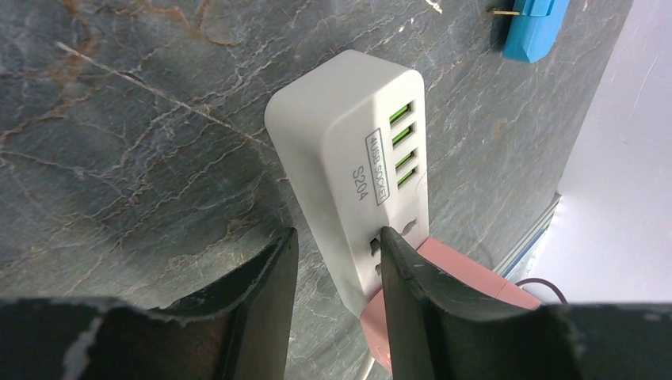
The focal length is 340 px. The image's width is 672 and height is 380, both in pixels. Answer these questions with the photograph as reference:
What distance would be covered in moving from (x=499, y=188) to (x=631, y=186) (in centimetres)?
30.7

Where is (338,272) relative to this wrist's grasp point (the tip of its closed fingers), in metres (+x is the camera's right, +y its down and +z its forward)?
(0.001, 0.020, 0.014)

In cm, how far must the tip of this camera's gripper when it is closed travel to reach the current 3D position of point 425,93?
8.7

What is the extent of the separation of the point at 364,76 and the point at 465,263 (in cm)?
11.0

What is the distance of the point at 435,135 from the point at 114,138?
0.532ft

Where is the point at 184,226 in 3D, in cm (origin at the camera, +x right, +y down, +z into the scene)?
(-5.3, 1.2, 11.6)

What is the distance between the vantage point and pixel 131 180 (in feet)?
0.319

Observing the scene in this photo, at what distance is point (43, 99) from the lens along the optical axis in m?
0.076

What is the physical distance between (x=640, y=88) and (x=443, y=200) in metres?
0.364

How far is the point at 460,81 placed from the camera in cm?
19.4

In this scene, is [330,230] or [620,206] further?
[620,206]

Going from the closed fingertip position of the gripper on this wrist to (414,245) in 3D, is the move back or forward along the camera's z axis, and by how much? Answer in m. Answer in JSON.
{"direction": "forward", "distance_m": 0.025}

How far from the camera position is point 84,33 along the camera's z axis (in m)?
0.076

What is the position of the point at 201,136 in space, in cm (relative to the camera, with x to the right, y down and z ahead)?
(-4.3, -1.7, 10.6)

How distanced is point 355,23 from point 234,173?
0.071m

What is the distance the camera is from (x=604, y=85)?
1.431ft

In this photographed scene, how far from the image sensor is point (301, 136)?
0.337 ft

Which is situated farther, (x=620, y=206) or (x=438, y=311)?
(x=620, y=206)

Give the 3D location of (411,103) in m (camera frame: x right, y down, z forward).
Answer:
(0.024, -0.031, 0.120)

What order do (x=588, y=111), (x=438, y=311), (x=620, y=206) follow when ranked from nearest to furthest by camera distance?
(x=438, y=311) < (x=588, y=111) < (x=620, y=206)

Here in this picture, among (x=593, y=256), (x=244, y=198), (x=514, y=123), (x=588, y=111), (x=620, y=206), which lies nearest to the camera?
(x=244, y=198)

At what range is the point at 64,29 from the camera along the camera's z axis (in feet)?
0.242

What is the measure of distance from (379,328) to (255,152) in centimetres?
9.7

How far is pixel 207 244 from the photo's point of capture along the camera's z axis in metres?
0.126

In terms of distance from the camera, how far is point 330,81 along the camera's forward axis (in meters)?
0.113

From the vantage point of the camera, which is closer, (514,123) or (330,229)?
(330,229)

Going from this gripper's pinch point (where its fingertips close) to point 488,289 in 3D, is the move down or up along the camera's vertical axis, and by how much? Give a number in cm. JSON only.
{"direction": "down", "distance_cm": 2.7}
